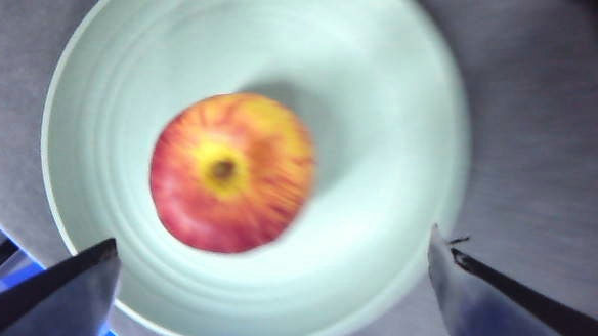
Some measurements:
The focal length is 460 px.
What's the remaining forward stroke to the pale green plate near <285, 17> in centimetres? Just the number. 12.1
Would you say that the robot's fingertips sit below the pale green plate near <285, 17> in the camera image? yes
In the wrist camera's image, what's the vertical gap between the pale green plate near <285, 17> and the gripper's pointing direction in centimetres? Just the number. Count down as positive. -5.7
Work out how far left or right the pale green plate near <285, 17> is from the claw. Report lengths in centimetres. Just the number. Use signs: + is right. +0.4
